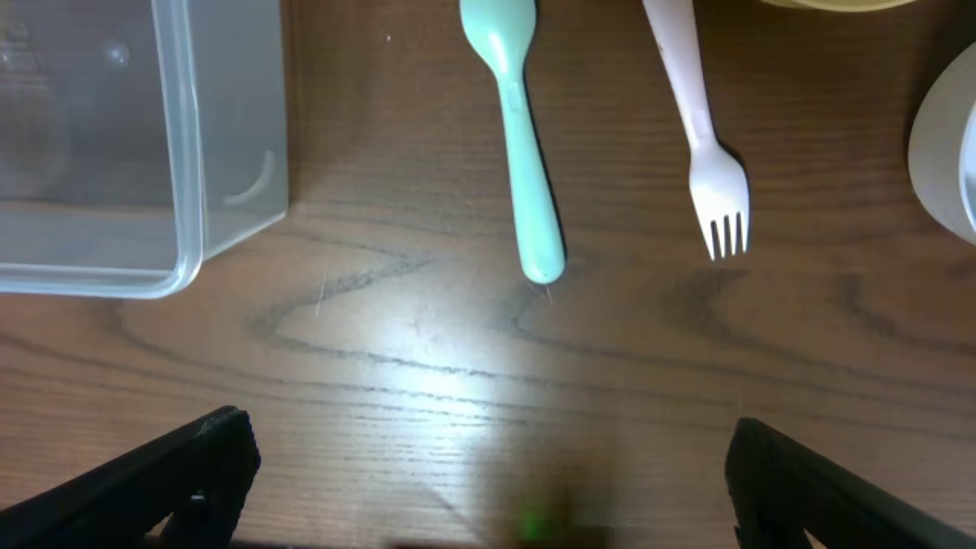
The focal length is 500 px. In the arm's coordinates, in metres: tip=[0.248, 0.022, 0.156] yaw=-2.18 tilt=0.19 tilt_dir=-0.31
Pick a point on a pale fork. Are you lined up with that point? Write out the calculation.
Pale fork: pixel (720, 185)
Spot straight below the gripper: (504, 260)
Error right in the picture ≈ 0.101 m
Error up in the picture ≈ 0.040 m
Picture right, in the arm's axes = (cos(yaw), sin(yaw)) = (cos(-2.18), sin(-2.18)) = (-0.572, -0.820)
Picture up, in the arm's axes = (-sin(yaw), cos(yaw)) = (0.820, -0.572)
Move = error right × picture right + error up × picture up = 0.101 × (-0.572, -0.820) + 0.040 × (0.820, -0.572) = (-0.025, -0.106) m
New position = tip + move = (0.248, 0.022) + (-0.025, -0.106) = (0.223, -0.084) m
Distance to move = √((-0.025)² + (-0.106)²) = 0.109 m
Lined up (within 0.02 m)? 0.109 ≥ 0.02, so no
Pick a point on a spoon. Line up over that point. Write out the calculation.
Spoon: pixel (504, 37)
Spot straight below the gripper: (504, 260)
Error right in the picture ≈ -0.001 m
Error up in the picture ≈ 0.106 m
Picture right, in the arm's axes = (cos(yaw), sin(yaw)) = (cos(-2.18), sin(-2.18)) = (-0.572, -0.820)
Picture up, in the arm's axes = (-sin(yaw), cos(yaw)) = (0.820, -0.572)
Move = error right × picture right + error up × picture up = -0.001 × (-0.572, -0.820) + 0.106 × (0.820, -0.572) = (0.087, -0.060) m
New position = tip + move = (0.248, 0.022) + (0.087, -0.060) = (0.335, -0.038) m
Distance to move = √(0.087² + (-0.060)²) = 0.106 m
Lined up before moving (within 0.02 m)? 0.106 ≥ 0.02, so no
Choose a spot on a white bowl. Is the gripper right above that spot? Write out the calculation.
White bowl: pixel (943, 131)
Spot straight below the gripper: (504, 260)
Error right in the picture ≈ 0.177 m
Error up in the picture ≈ 0.064 m
Picture right, in the arm's axes = (cos(yaw), sin(yaw)) = (cos(-2.18), sin(-2.18)) = (-0.572, -0.820)
Picture up, in the arm's axes = (-sin(yaw), cos(yaw)) = (0.820, -0.572)
Move = error right × picture right + error up × picture up = 0.177 × (-0.572, -0.820) + 0.064 × (0.820, -0.572) = (-0.049, -0.182) m
New position = tip + move = (0.248, 0.022) + (-0.049, -0.182) = (0.199, -0.160) m
Distance to move = √((-0.049)² + (-0.182)²) = 0.188 m
Lined up (within 0.02 m)? 0.188 ≥ 0.02, so no
